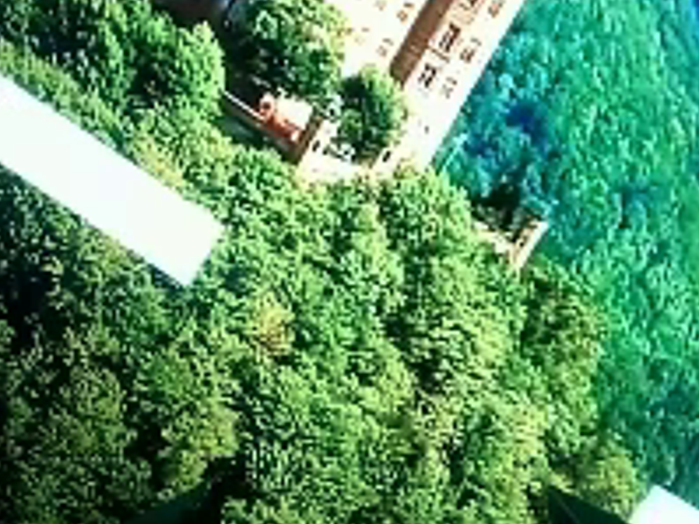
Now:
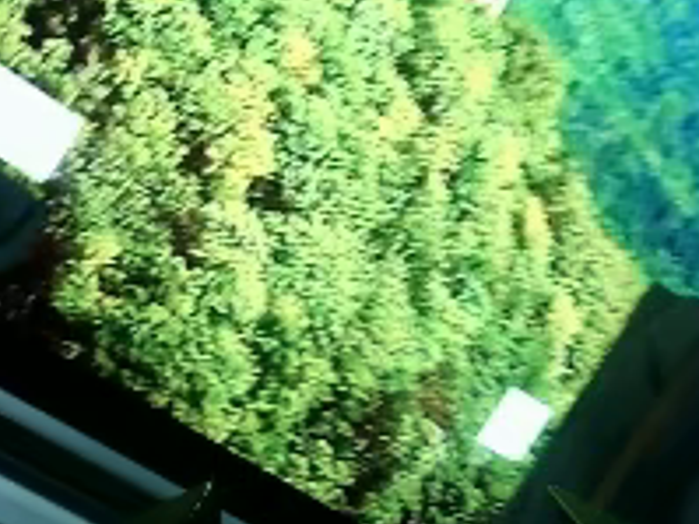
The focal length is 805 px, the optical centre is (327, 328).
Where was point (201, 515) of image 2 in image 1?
on the gripper
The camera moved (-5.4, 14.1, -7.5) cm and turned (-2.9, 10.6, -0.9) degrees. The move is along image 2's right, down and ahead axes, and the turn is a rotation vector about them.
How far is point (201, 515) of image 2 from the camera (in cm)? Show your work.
Same point in image 1: it moves with the camera, so can't triangulate
Depth by eye ≈ 18.2 cm
